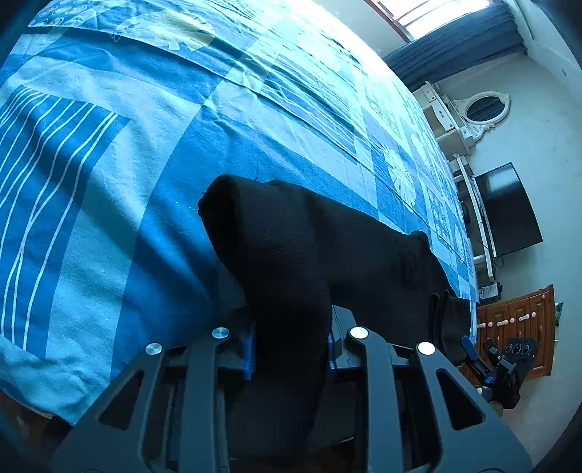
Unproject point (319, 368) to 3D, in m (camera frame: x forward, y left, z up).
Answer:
(0.082, -0.012, -0.056)

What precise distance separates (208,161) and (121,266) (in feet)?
0.291

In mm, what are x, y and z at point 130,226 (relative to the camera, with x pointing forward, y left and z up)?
(96, 85, 5)

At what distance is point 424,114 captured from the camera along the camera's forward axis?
2.172 meters

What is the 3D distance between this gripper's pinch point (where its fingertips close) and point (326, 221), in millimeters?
57

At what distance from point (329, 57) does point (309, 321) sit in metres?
0.539

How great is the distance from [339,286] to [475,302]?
990mm

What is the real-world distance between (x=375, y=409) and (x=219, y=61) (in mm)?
285

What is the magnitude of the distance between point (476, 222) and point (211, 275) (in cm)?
228.6

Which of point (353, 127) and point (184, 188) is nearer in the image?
point (184, 188)

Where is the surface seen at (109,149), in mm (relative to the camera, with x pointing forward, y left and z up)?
(94, 109, 51)

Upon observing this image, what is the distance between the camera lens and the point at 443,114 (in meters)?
1.838

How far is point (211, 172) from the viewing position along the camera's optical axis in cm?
13.9

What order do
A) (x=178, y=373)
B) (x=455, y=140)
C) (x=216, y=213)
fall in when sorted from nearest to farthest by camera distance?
(x=178, y=373) < (x=216, y=213) < (x=455, y=140)

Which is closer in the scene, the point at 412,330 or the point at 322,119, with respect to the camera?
the point at 412,330

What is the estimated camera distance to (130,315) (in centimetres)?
8.6

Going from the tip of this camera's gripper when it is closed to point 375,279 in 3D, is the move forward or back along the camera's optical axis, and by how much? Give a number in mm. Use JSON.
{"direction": "forward", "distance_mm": 50}

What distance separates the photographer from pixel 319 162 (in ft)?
0.710

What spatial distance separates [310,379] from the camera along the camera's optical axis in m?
0.082

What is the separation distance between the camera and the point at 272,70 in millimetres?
227

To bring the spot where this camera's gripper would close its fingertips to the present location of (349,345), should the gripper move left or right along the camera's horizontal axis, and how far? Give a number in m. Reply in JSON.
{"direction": "right", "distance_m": 0.023}

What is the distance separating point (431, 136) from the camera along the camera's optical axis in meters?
1.006

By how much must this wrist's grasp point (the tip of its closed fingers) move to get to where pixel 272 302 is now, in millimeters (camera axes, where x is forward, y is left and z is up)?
(-43, 7, 7)

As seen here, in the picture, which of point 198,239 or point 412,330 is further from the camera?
point 412,330

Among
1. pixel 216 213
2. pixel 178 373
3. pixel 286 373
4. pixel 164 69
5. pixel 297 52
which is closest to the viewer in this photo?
pixel 178 373

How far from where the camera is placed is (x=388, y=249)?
203mm

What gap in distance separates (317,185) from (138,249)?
0.157m
